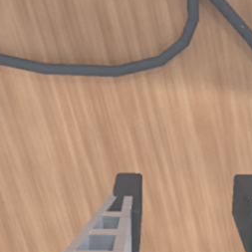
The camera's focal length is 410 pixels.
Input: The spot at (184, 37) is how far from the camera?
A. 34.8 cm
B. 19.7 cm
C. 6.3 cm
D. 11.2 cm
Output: B
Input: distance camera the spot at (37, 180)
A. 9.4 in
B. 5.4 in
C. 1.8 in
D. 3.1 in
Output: A
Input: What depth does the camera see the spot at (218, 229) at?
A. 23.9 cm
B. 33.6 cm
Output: A
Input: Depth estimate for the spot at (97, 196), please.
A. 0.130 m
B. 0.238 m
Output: B
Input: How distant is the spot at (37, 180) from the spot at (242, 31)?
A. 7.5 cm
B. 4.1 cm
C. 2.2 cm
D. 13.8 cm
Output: D
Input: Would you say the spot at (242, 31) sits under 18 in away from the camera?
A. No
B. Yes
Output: B
